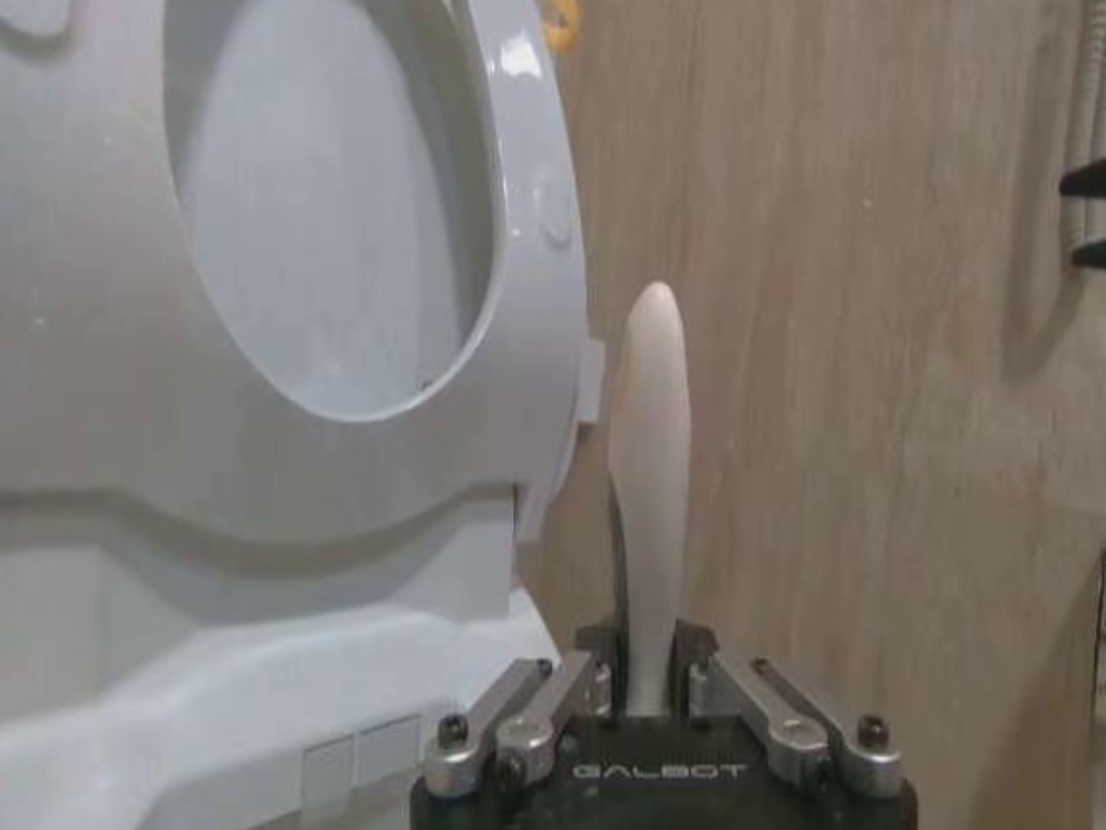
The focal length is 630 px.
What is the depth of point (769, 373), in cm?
73.8
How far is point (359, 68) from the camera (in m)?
0.46
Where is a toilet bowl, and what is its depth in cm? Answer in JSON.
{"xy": [298, 361], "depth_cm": 41.8}
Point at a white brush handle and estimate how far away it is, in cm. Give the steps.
Location: (649, 410)
Edge pixels: (616, 497), (686, 500)
Size in the image = √((686 - 616)² + (500 - 497)²) = 70 px
Real size ≈ 2.0 cm
Distance from the camera = focal length · real size / size in the image = 630 · 2.0 / 70 = 18.0 cm
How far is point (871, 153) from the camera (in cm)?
66.9
